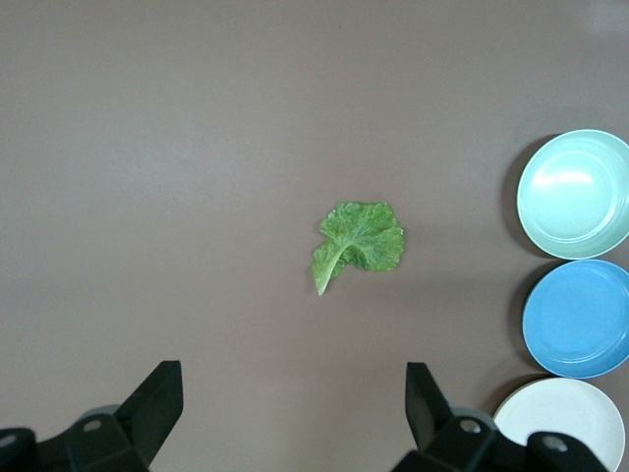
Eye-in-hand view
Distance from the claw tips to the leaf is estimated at 0.445 m.
